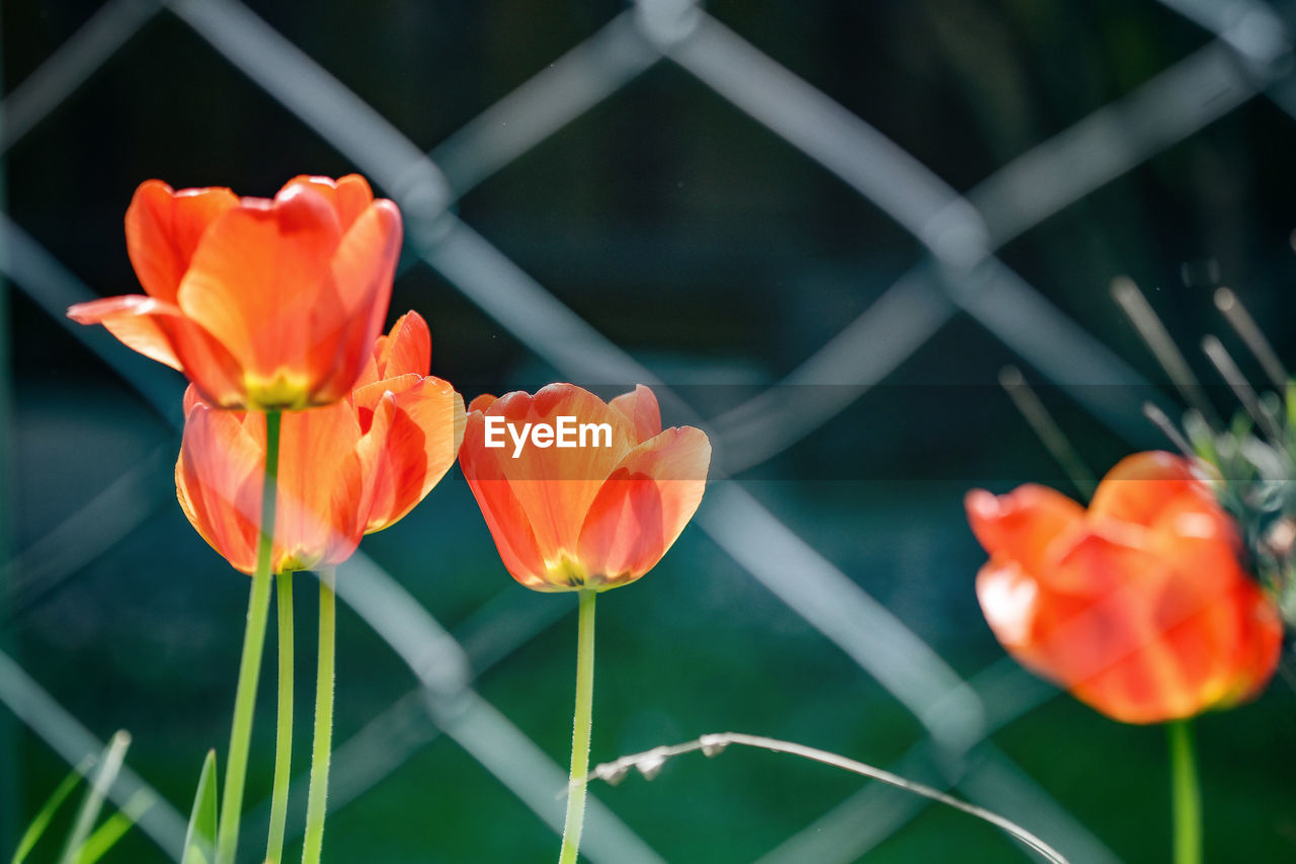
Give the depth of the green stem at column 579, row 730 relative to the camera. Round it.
37 cm from the camera.
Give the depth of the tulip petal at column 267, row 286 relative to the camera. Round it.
33 cm from the camera.
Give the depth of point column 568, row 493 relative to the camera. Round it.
39 cm from the camera.
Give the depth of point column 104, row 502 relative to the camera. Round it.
52 cm from the camera.
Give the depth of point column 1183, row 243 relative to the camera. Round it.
50 cm from the camera.
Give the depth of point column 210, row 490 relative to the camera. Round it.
37 cm from the camera.
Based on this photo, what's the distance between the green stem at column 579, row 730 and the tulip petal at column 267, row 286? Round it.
Estimated: 13 cm.
